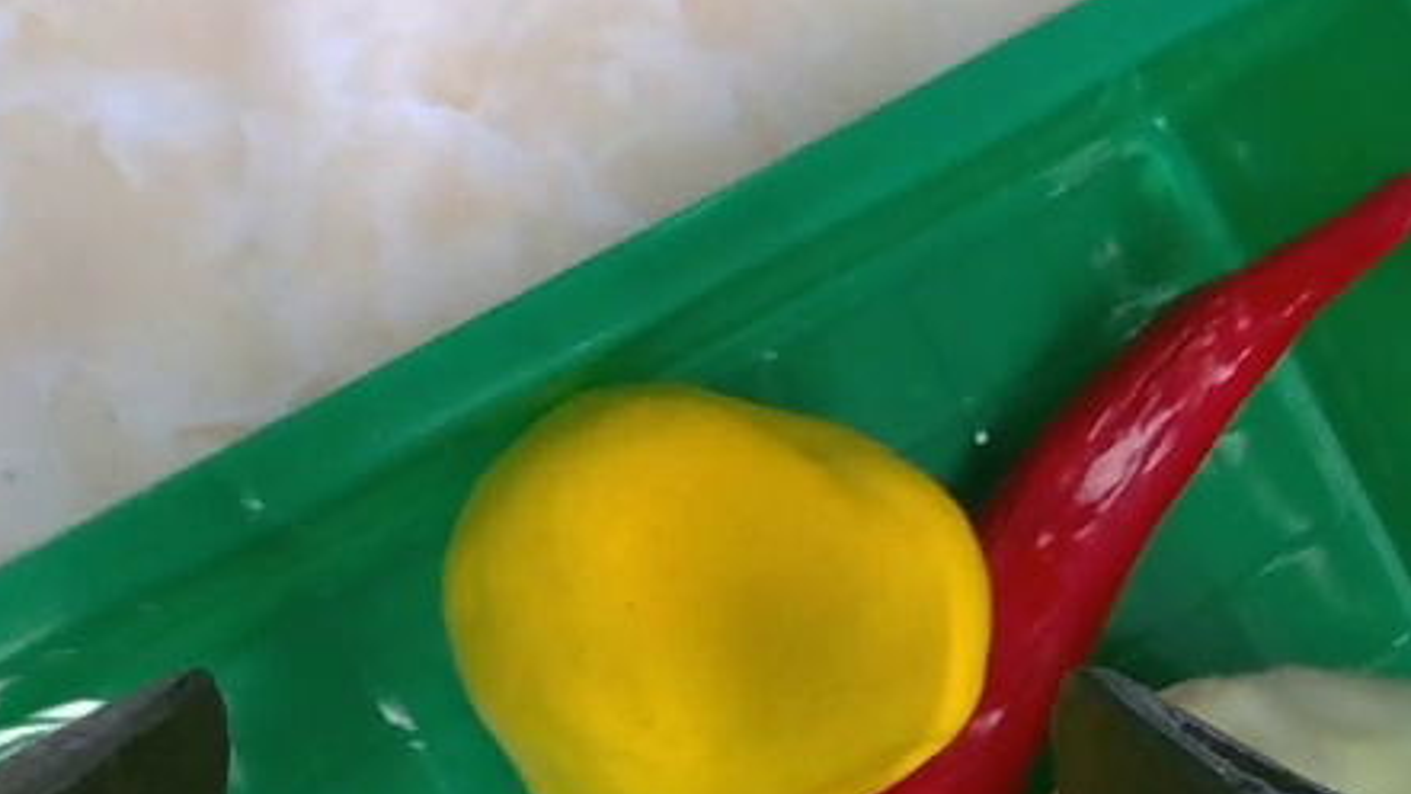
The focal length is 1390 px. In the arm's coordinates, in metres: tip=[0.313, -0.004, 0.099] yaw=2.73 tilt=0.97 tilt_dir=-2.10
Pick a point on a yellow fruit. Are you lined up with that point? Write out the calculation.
Yellow fruit: pixel (718, 571)
Spot straight below the gripper: (621, 694)
Error right in the image: about 0.012 m
Error up in the image: about 0.015 m
Image right, in the arm's axes = (cos(yaw), sin(yaw)) = (cos(2.73), sin(2.73)) = (-0.916, 0.400)
Image up, in the arm's axes = (-sin(yaw), cos(yaw)) = (-0.400, -0.916)
Move = error right * image right + error up * image up = 0.012 * (-0.916, 0.400) + 0.015 * (-0.400, -0.916) = (-0.017, -0.009) m
New position = tip + move = (0.313, -0.004) + (-0.017, -0.009) = (0.296, -0.013) m
Length of the move = sqrt((-0.017)^2 + (-0.009)^2) = 0.019 m
Lined up (within 0.02 m)? 0.019 < 0.02, so yes
